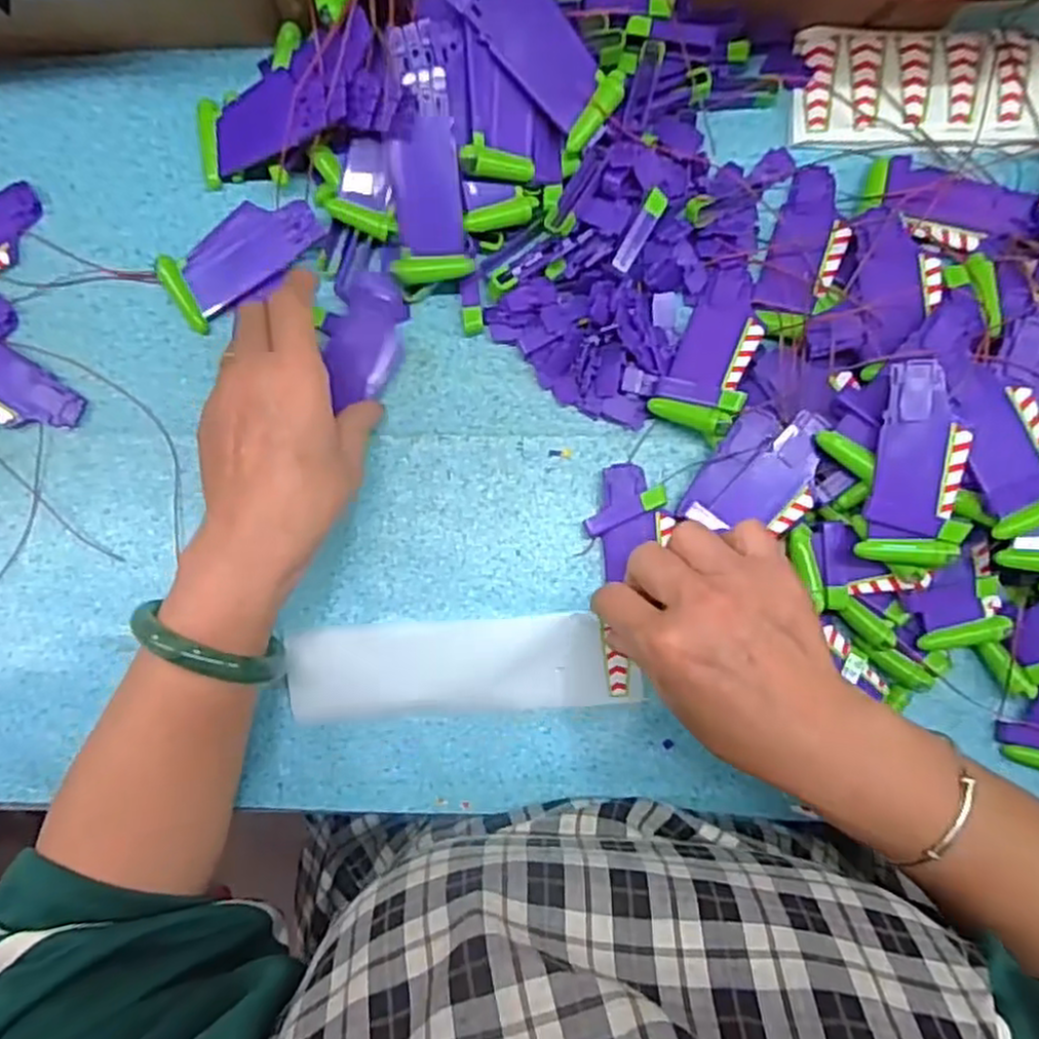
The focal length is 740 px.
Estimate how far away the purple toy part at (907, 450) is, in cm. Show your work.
Opposite edges: (936, 359), (906, 566)
Physical size ≈ 9.6 cm
Size in pixels = √((936 - 906)² + (566 - 359)²) = 209 px
Distance = focal length × physical size / size in pixels = 740 × 9.6 / 209 = 34.0 cm
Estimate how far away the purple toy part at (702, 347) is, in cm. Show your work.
Opposite edges: (746, 270), (672, 424)
Physical size ≈ 9.0 cm
Size in pixels = √((746 - 672)² + (424 - 270)²) = 171 px
Distance = focal length × physical size / size in pixels = 740 × 9.0 / 171 = 38.9 cm
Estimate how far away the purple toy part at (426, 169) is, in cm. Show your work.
Opposite edges: (428, 20), (432, 284)
Physical size ≈ 13.0 cm
Size in pixels = √((432 - 428)² + (284 - 20)²) = 264 px
Distance = focal length × physical size / size in pixels = 740 × 13.0 / 264 = 36.4 cm
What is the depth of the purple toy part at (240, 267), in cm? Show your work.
Opposite edges: (174, 303), (312, 208)
Physical size ≈ 9.0 cm
Size in pixels = √((312 - 174)² + (303 - 208)²) = 168 px
Distance = focal length × physical size / size in pixels = 740 × 9.0 / 168 = 39.6 cm
